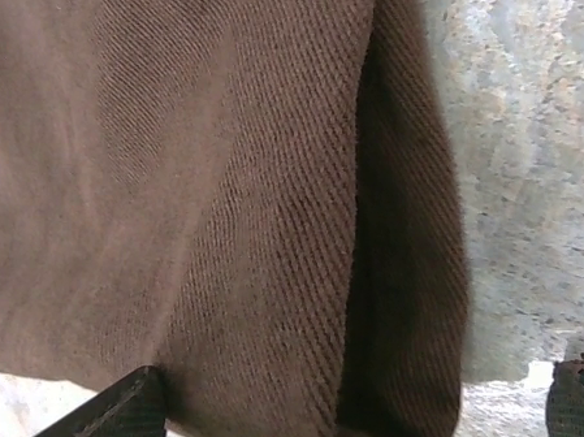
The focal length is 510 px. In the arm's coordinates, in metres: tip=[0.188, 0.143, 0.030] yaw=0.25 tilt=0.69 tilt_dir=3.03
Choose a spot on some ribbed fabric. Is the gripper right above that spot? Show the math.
Ribbed fabric: pixel (184, 124)
Going straight down, the gripper lands at: (357, 394)
Gap right in the image ≈ -0.059 m
Gap up in the image ≈ 0.047 m
Image right, in the arm's axes = (cos(yaw), sin(yaw)) = (cos(0.25), sin(0.25)) = (0.969, 0.247)
Image up, in the arm's axes = (-sin(yaw), cos(yaw)) = (-0.247, 0.969)
Move = gap right × image right + gap up × image up = -0.059 × (0.969, 0.247) + 0.047 × (-0.247, 0.969) = (-0.069, 0.031) m
Target = tip + move = (0.188, 0.143) + (-0.069, 0.031) = (0.119, 0.174) m
Length of the move = √((-0.069)² + 0.031²) = 0.076 m
Lined up (within 0.02 m)? 0.076 ≥ 0.02, so no
